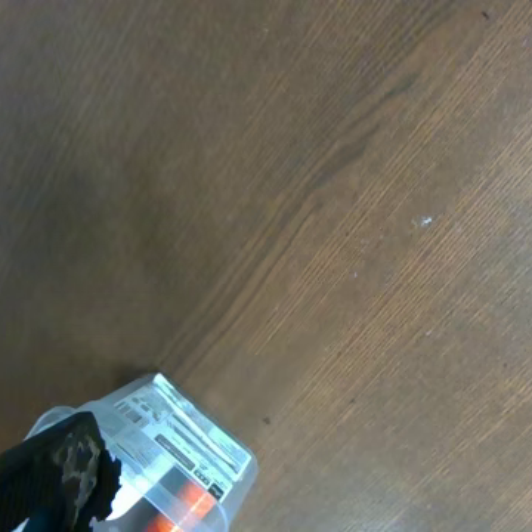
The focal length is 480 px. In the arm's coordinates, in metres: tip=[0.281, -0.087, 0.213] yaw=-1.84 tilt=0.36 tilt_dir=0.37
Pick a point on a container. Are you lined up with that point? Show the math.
Container: pixel (191, 466)
Going straight down, the gripper lands at: (409, 270)
Offset right in the image ≈ -0.126 m
Offset up in the image ≈ -0.119 m
Image right, in the arm's axes = (cos(yaw), sin(yaw)) = (cos(-1.84), sin(-1.84)) = (-0.266, -0.964)
Image up, in the arm's axes = (-sin(yaw), cos(yaw)) = (0.964, -0.266)
Move = offset right × image right + offset up × image up = -0.126 × (-0.266, -0.964) + (-0.119) × (0.964, -0.266) = (-0.081, 0.153) m
Target = tip + move = (0.281, -0.087) + (-0.081, 0.153) = (0.200, 0.066) m
Length of the move = √((-0.081)² + 0.153²) = 0.173 m
Lined up (within 0.02 m)? 0.173 ≥ 0.02, so no
